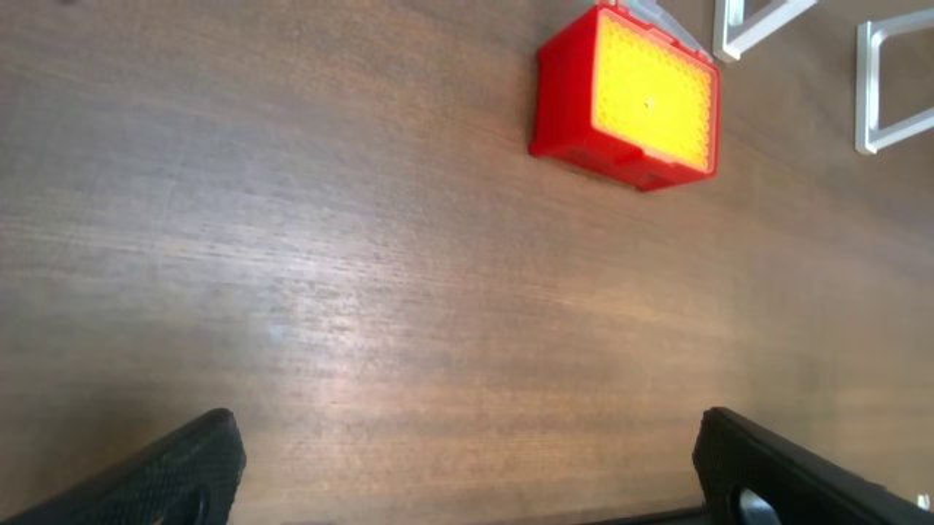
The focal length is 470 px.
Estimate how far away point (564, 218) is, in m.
0.34
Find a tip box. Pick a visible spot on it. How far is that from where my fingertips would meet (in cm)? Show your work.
Where the fingertips would meet: at (458, 439), depth ≈ 9.6 cm
Tip box: at (631, 105), depth ≈ 29.8 cm
Ahead = object depth - fingertip depth = 29.8 - 9.6 = 20.2 cm
Right of the fingertips ≈ 11.0 cm
Down from the fingertips ≈ -13.6 cm
Distance = √(ahead² + right² + down²) = √(20.2² + 11.0² + (-13.6)²) = 26.7 cm
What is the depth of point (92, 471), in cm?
20.2
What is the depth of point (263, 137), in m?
0.24
